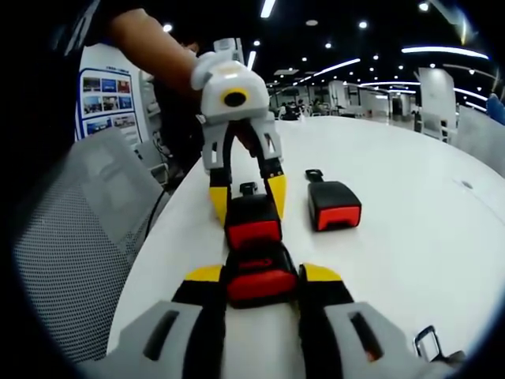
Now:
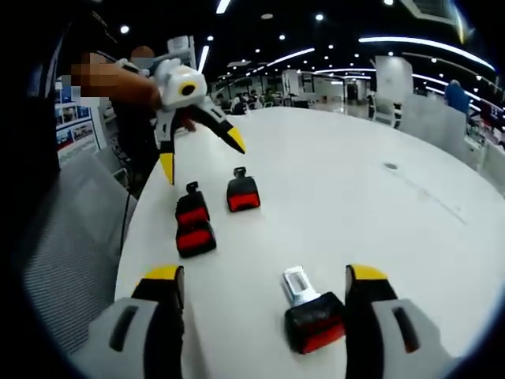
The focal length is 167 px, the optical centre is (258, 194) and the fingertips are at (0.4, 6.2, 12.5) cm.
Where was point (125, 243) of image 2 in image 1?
[145, 241]
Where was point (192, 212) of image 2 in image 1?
[256, 225]
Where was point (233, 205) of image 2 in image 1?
[321, 222]
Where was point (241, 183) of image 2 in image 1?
[331, 189]
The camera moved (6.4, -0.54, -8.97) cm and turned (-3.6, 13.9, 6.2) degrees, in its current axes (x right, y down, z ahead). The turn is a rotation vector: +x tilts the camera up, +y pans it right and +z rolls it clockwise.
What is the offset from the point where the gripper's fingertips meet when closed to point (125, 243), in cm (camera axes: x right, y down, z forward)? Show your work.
Match in image 1: (145, 241)
Lens distortion: too large to triangulate
Depth by eye ≈ 21.7 cm
Right of the camera ≈ -23.9 cm
Down from the camera ≈ 8.9 cm
From the fingertips = (right, down, depth) − fingertips = (-23.9, 8.9, 21.7) − (0.4, 6.2, 12.5) = (-24.3, 2.7, 9.2) cm
Would the fingertips close on that exact spot? no
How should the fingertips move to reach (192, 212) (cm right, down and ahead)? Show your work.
Match in image 1: (256, 225)
Lens distortion: too large to triangulate
Depth by eye ≈ 22.5 cm
Right of the camera ≈ -9.6 cm
Down from the camera ≈ 2.7 cm
From the fingertips = (right, down, depth) − fingertips = (-9.6, 2.7, 22.5) − (0.4, 6.2, 12.5) = (-10.0, -3.5, 10.0) cm
Would the fingertips close on that exact spot? no
